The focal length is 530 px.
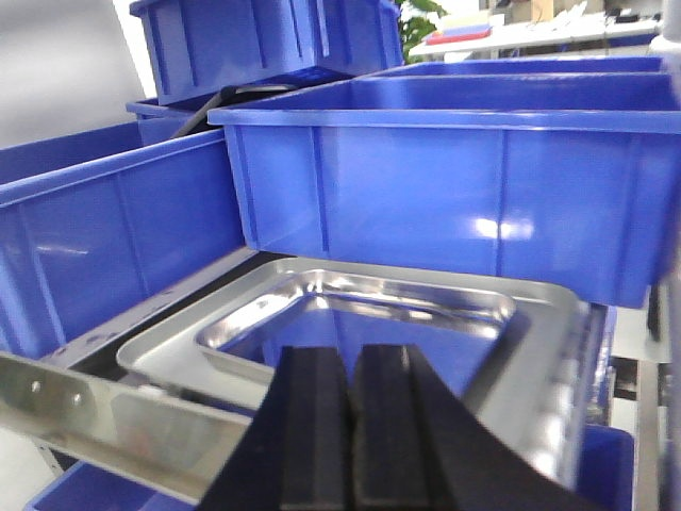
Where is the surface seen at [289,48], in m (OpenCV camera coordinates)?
(-0.076, -0.290, 0.801)

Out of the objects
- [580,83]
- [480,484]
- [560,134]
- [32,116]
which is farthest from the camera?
[32,116]

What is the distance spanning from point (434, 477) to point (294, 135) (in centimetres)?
50.1

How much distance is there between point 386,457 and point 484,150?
0.419 metres

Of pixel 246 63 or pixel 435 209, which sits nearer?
pixel 435 209

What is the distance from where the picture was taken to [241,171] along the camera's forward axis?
60.1 cm

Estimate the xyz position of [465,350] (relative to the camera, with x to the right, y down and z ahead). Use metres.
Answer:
(0.100, 0.089, 0.420)

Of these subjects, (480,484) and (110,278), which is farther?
(110,278)

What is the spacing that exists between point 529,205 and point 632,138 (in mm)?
95

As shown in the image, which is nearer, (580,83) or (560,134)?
(560,134)

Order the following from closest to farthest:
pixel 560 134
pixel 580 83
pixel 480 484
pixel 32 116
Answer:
pixel 480 484, pixel 560 134, pixel 580 83, pixel 32 116

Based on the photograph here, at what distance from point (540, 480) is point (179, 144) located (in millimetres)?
555

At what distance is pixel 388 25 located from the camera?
105.9 cm

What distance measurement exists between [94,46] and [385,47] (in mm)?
586

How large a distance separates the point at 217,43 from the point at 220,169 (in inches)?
13.56

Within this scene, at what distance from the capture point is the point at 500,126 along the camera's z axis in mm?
447

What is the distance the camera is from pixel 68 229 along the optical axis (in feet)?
1.599

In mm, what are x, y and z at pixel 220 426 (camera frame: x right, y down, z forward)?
(-75, 118, 332)

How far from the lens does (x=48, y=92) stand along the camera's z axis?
98.4 centimetres

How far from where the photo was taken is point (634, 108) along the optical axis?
66.1 cm

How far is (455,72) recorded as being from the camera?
81.6 cm

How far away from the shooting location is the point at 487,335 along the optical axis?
43.7cm

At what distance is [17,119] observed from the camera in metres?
0.923
